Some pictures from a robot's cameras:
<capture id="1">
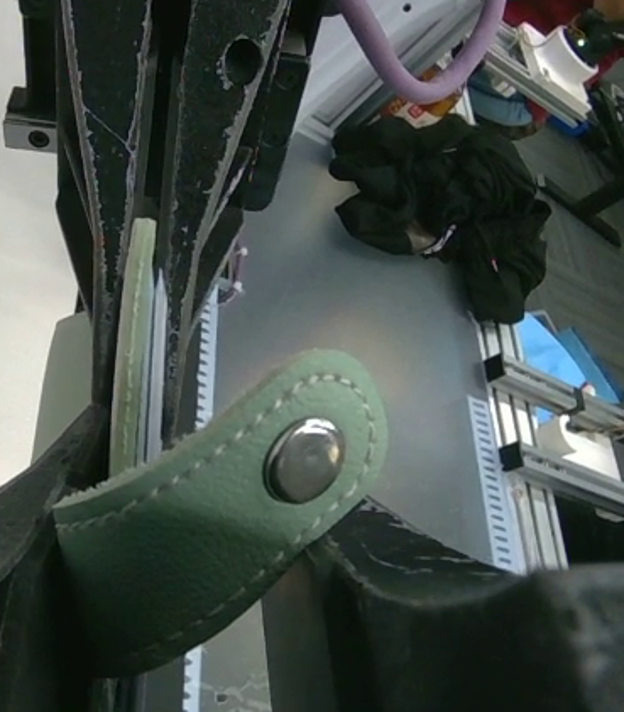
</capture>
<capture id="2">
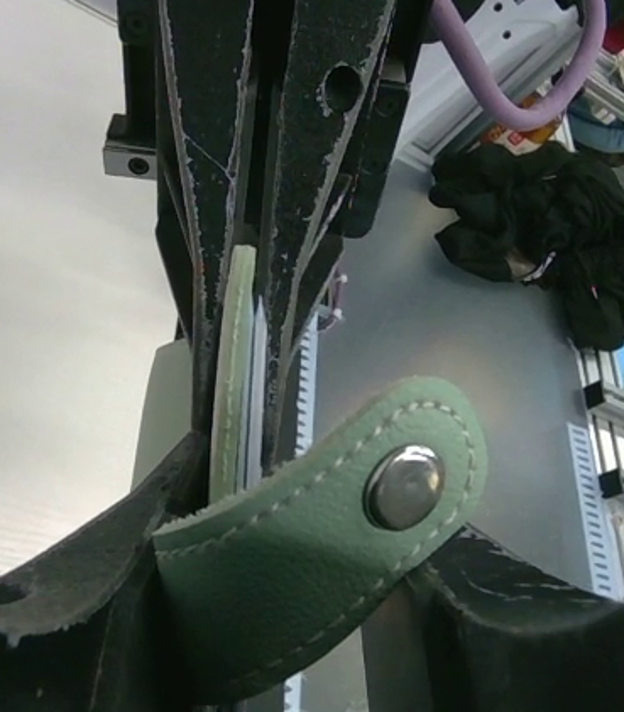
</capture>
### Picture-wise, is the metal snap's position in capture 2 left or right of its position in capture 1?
right

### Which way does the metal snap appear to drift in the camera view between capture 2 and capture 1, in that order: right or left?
left

